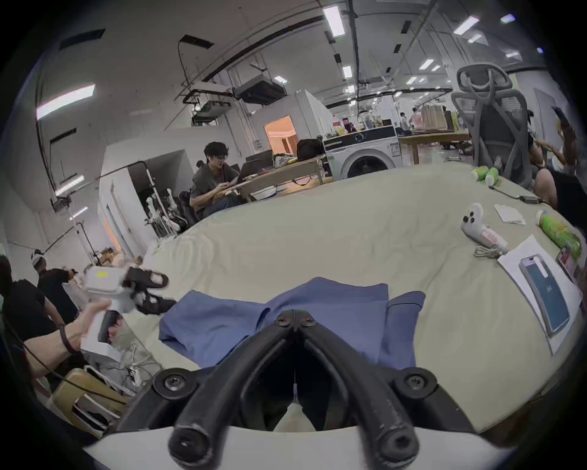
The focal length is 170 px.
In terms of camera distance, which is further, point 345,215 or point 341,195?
point 341,195

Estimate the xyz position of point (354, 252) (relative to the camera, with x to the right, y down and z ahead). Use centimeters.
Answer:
(12.5, 3.6, 34.4)

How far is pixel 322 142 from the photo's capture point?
1265 mm

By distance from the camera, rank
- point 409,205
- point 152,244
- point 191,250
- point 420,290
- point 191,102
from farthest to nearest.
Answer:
point 191,102 → point 152,244 → point 191,250 → point 409,205 → point 420,290

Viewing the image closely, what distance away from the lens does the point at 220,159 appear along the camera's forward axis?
1.511 metres

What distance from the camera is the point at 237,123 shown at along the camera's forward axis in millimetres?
5349

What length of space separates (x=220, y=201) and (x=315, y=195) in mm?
1095

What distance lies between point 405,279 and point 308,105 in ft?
21.911

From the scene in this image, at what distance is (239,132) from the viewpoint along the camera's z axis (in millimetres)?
5500

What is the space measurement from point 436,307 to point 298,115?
672.3 cm

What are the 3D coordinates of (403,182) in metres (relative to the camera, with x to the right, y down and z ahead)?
(0.469, -0.224, 0.627)

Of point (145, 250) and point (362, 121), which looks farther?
point (145, 250)

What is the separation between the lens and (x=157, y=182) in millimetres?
4424

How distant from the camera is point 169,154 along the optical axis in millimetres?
3885

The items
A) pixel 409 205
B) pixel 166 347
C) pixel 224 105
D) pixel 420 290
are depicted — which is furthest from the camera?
pixel 224 105

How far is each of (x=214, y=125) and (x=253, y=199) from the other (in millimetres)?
5485

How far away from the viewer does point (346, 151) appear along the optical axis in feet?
3.995

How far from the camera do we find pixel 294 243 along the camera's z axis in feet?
1.526

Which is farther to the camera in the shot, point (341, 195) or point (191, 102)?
point (191, 102)

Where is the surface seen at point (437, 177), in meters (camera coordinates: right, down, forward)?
(0.636, -0.255, 0.563)

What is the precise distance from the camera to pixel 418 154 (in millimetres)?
1084

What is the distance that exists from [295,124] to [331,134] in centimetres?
517.5

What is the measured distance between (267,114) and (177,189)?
13.793 ft
